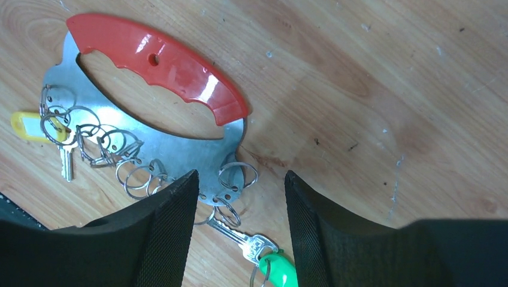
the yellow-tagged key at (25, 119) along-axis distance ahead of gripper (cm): 5.2
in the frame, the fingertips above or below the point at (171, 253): above
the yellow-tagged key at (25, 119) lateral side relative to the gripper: left
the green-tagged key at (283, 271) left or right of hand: right
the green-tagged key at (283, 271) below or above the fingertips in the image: below
